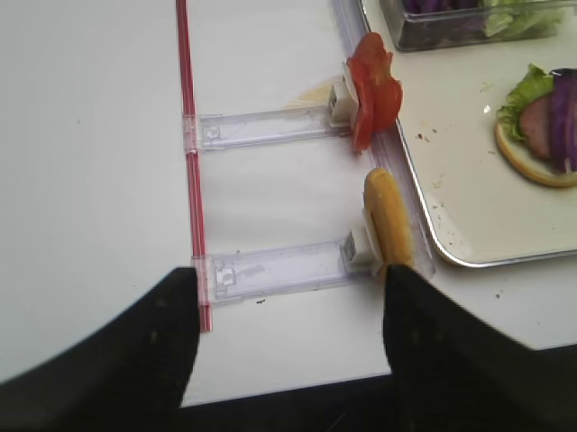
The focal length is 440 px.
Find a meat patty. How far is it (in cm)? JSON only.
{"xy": [534, 121], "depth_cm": 38.3}
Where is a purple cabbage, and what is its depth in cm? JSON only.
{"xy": [563, 101], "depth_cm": 37.3}
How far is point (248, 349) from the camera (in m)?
0.327
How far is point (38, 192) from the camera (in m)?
0.380
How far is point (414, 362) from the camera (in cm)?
9.7
